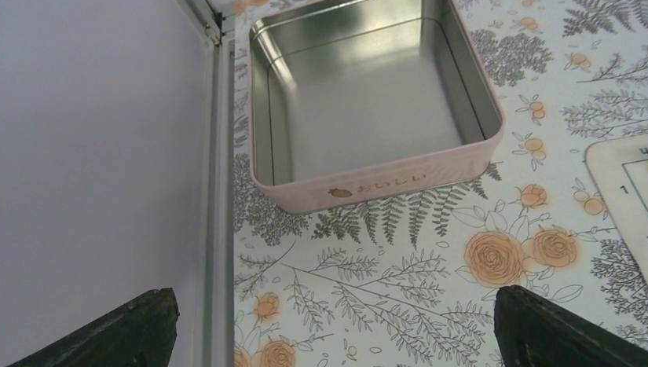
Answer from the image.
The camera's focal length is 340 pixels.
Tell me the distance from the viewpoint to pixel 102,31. I'd say 28.1 cm.
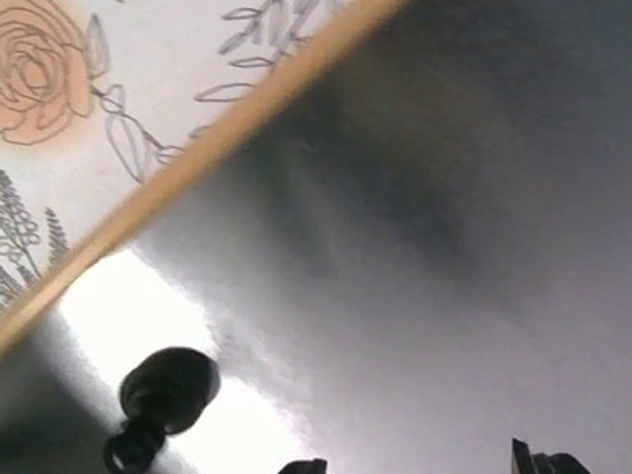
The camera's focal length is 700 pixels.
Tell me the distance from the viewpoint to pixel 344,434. I'd say 13.6 cm.
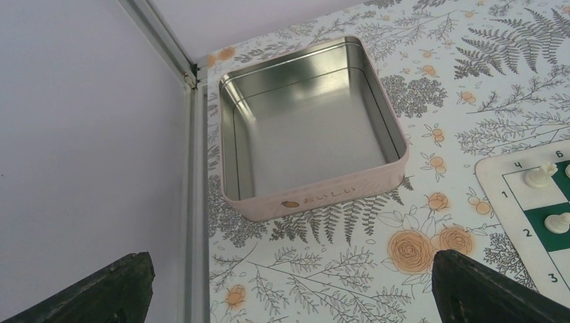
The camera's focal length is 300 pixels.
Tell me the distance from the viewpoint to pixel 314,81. I'd say 39.7 cm.
